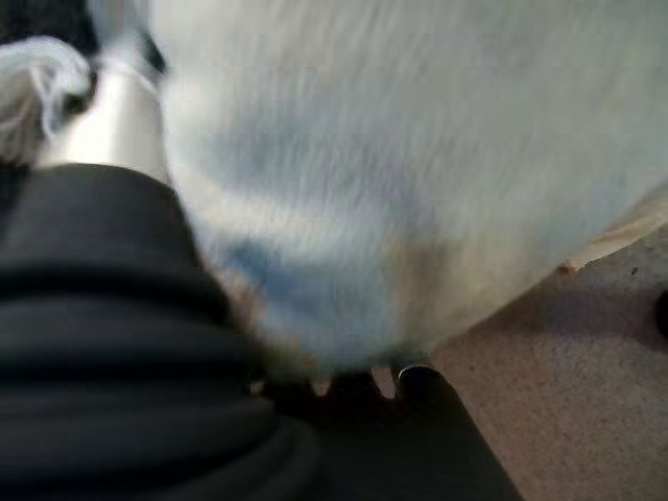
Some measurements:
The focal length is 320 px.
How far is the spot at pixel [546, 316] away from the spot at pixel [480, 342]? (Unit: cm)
5.6 centimeters

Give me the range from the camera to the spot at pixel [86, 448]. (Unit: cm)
3.6 centimeters

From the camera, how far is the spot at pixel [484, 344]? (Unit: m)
0.294 meters

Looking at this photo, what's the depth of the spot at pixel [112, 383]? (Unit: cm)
4.1 centimeters

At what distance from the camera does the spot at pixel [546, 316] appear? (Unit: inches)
10.7 inches

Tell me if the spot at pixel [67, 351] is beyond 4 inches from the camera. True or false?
False

